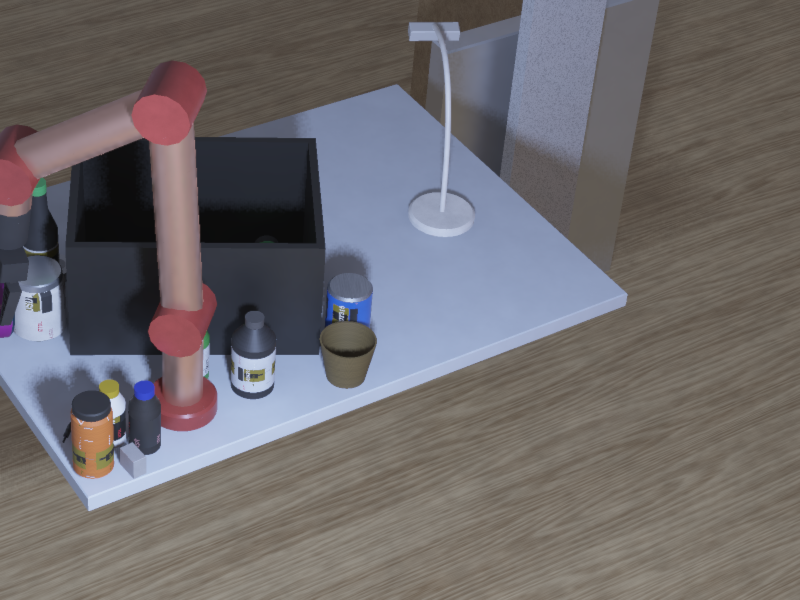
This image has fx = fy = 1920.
- What's the z-distance of the point at (678, 586) from the camera?
- 3.93 meters
- does the point at (728, 205) sit further than 4 meters away from the lens
- yes
- If I drew a straight line from the bottle at (145, 418) to the point at (291, 204), how long would it be?
- 0.57 meters
- depth from camera for the jar at (41, 301)
- 3.04 meters
- Distance of the bottle at (145, 418) from the lens?
- 2.87 meters
- Is the can at (349, 299) at less than 1 meter from the camera?
- no
